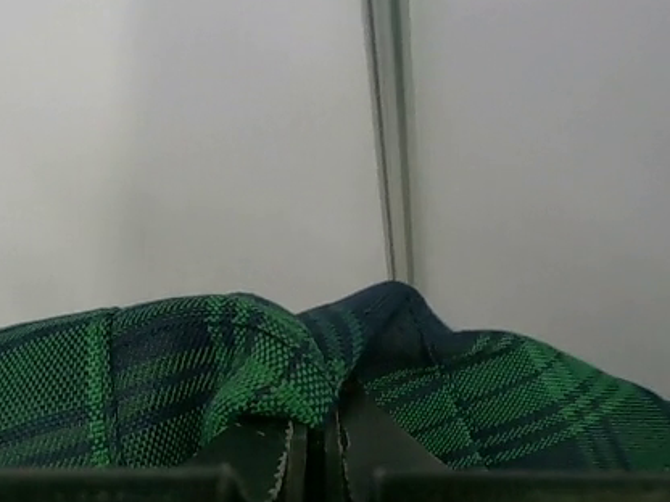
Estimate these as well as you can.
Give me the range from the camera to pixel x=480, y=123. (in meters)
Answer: about 0.504 meters
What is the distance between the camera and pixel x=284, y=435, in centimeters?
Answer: about 9.0 centimeters
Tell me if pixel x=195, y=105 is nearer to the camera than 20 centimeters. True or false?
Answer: false
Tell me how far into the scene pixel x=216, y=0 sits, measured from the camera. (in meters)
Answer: about 0.462 meters
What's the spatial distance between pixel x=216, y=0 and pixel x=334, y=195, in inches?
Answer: about 8.7 inches
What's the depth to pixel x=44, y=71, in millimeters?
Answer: about 428 millimeters
